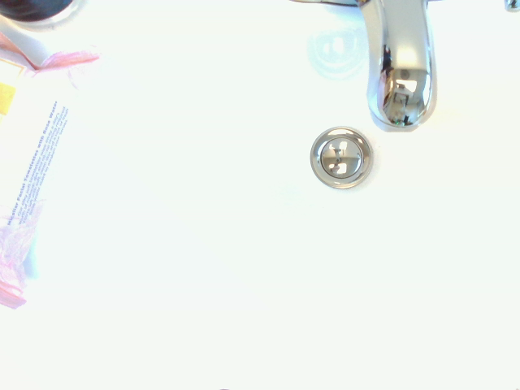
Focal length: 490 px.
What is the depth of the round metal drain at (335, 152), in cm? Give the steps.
Physical size: about 5.5 cm
Endpoints: (319, 136), (363, 179)
Size in pixels = sqrt((363 - 319)^2 + (179 - 136)^2) = 62 px
Depth = focal length * physical size / size in pixels = 490 * 5.5 / 62 = 43.5 cm
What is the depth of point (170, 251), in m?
0.449
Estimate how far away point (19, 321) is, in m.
0.455
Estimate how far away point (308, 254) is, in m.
0.443
